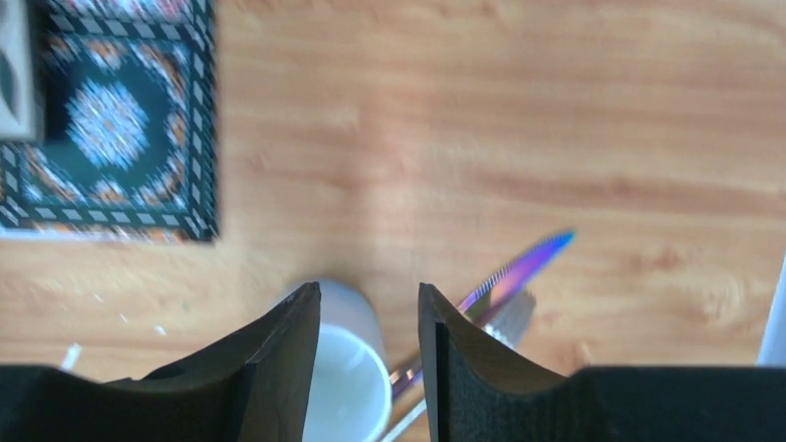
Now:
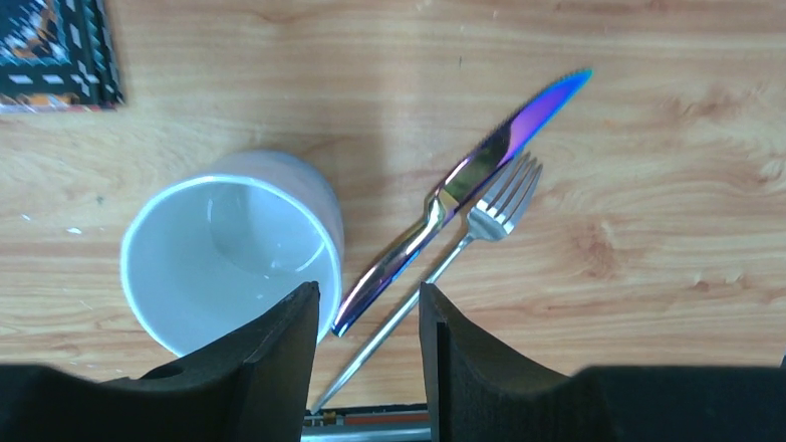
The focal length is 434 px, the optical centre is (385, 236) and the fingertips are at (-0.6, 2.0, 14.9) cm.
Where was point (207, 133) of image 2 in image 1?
[279, 263]
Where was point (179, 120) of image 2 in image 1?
[259, 252]
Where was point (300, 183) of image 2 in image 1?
[347, 305]
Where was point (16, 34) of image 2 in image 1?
[148, 185]
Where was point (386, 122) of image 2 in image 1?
[419, 261]
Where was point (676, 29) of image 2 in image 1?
[636, 208]
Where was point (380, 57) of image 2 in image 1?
[418, 215]
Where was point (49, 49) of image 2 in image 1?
[171, 197]
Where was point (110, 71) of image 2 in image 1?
[214, 216]
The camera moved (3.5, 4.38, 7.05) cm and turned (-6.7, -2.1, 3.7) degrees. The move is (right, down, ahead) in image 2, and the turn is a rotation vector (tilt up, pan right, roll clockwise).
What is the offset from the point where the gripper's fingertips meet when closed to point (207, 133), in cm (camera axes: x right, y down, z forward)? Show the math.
In image 1: (279, 263)
Lens distortion: small
Corrected for the turn = (279, 263) rotated by (6.7, 2.1, -3.7) degrees = (296, 218)
Disparity in x = 296 − 207 = 89 px
Pixels from centre = 296 − 385 = -89 px
Depth = (focal length × move right − pixels from centre × move ahead) ÷ disparity = (434 × 3.5 − (-89) × 7.05) ÷ 89 = (1519 − (-627.45)) ÷ 89 = 2146.45 ÷ 89 = 24.1 cm
Right of the camera = (x − centre x) × depth ÷ focal length = (207 − 385) × 24.1 ÷ 434 = -9.9 cm
Down from the camera = (y − centre y) × depth ÷ focal length = (133 − 236) × 24.1 ÷ 434 = -5.7 cm
Offset = (right, down, depth) − fingertips = (-9.9, -5.7, 24.1) − (-0.6, 2.0, 14.9) = (-9.3, -7.7, 9.2) cm
Would closing now pinch that exact spot? no
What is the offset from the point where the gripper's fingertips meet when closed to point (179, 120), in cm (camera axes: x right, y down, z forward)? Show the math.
In image 1: (259, 252)
Lens distortion: small
Corrected for the turn = (259, 252) rotated by (6.7, 2.1, -3.7) degrees = (276, 209)
Disparity in x = 276 − 179 = 97 px
Pixels from centre = 276 − 385 = -109 px
Depth = (focal length × move right − pixels from centre × move ahead) ÷ disparity = (434 × 3.5 − (-109) × 7.05) ÷ 97 = (1519 − (-768.45)) ÷ 97 = 2287.45 ÷ 97 = 23.6 cm
Right of the camera = (x − centre x) × depth ÷ focal length = (179 − 385) × 23.6 ÷ 434 = -11.2 cm
Down from the camera = (y − centre y) × depth ÷ focal length = (120 − 236) × 23.6 ÷ 434 = -6.3 cm
Offset = (right, down, depth) − fingertips = (-11.2, -6.3, 23.6) − (-0.6, 2.0, 14.9) = (-10.6, -8.3, 8.7) cm
Would closing now pinch that exact spot? no
